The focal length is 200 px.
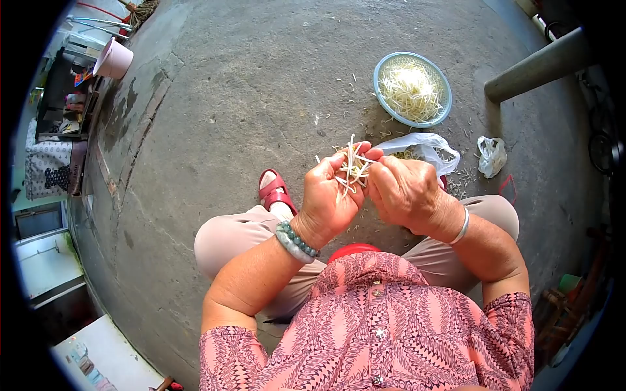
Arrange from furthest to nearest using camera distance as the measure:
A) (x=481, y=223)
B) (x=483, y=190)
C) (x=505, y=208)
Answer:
(x=483, y=190)
(x=505, y=208)
(x=481, y=223)

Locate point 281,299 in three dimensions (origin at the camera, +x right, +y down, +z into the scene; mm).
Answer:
(-71, 203, 335)

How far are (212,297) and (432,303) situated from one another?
0.304 meters

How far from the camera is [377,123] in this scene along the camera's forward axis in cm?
67.6

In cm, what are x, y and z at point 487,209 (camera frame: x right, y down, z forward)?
(31.2, 3.3, 27.5)

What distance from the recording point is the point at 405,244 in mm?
697

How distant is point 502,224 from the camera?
0.257 metres

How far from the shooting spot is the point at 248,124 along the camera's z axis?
2.390 ft

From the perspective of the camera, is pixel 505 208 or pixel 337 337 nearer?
pixel 337 337

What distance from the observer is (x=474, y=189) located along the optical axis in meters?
0.662

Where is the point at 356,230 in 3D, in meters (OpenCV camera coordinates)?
(0.134, 0.140, 0.705)

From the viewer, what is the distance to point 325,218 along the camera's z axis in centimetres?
24.8

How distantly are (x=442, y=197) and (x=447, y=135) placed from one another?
1.980ft

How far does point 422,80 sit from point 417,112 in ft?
0.379

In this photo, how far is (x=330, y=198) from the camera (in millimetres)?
246

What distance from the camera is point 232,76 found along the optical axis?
2.370 feet

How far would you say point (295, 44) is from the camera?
682 mm

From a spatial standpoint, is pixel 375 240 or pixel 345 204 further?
pixel 375 240

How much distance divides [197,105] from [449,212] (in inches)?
39.98

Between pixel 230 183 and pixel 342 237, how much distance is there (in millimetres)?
489

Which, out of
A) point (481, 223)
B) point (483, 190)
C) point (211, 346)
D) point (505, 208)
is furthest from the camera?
point (483, 190)

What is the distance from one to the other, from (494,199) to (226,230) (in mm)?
495

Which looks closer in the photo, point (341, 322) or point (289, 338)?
point (289, 338)
